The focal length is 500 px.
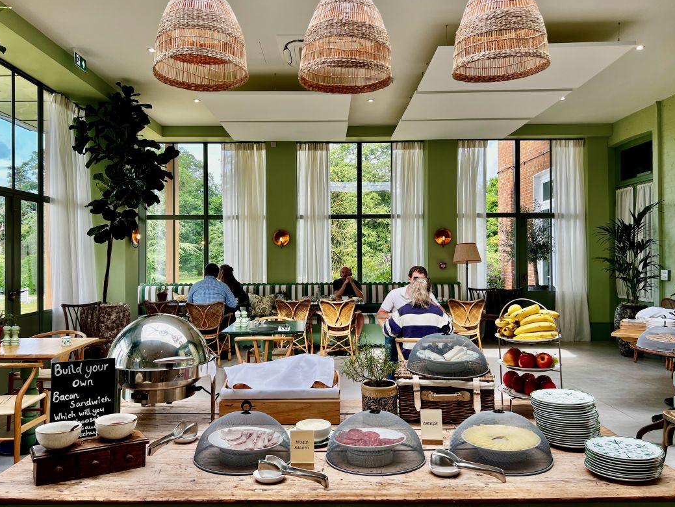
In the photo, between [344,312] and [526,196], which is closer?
[344,312]

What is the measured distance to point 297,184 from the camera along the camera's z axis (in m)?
10.2

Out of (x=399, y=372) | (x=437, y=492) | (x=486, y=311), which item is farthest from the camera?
(x=486, y=311)

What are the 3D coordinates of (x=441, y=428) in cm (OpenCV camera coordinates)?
(40, 67, 193)

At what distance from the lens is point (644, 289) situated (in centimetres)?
875

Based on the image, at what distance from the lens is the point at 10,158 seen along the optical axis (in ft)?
19.6

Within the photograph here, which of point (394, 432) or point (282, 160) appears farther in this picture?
point (282, 160)

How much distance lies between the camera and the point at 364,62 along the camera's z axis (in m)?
2.41

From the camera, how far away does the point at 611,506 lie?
5.17 feet

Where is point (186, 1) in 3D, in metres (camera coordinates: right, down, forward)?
(-0.70, -1.16, 2.32)

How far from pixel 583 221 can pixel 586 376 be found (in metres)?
4.21

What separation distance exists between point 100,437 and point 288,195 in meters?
8.49

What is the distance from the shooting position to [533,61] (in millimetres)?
2988

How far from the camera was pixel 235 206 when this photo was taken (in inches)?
397

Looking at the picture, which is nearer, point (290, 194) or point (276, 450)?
point (276, 450)

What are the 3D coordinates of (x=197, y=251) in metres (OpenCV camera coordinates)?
(-2.86, -0.03, 10.29)

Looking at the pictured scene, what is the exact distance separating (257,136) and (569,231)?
6324 mm

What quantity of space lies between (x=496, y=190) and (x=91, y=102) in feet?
24.7

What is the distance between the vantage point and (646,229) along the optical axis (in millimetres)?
8875

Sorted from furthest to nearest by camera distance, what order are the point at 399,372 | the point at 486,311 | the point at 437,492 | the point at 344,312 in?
the point at 486,311 → the point at 344,312 → the point at 399,372 → the point at 437,492

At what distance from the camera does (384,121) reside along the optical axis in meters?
9.70

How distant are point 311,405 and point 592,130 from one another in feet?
31.6

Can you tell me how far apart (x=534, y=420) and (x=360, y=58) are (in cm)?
186
